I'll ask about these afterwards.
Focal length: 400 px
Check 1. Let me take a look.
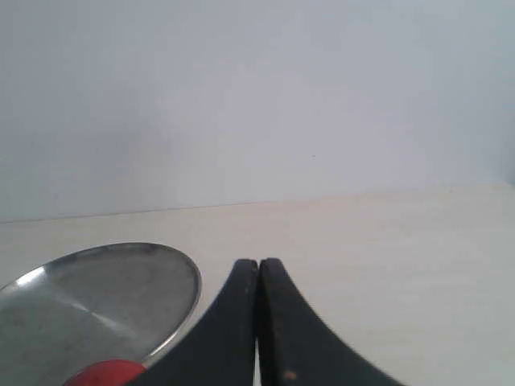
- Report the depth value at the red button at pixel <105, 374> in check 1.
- around 28.9 cm
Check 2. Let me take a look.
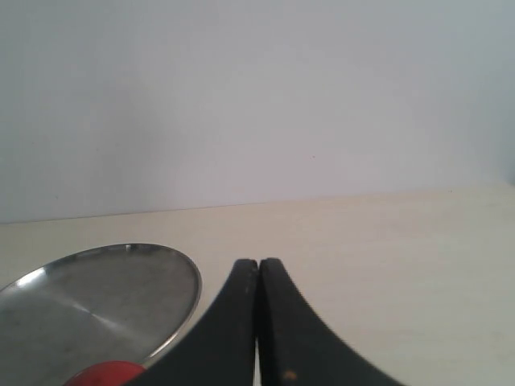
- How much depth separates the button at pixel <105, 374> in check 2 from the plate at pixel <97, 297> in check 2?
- around 20.2 cm
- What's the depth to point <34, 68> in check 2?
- around 60.3 cm
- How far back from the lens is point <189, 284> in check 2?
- around 48.6 cm
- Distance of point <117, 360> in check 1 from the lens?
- around 31.0 cm
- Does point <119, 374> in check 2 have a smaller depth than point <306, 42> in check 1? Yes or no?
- yes
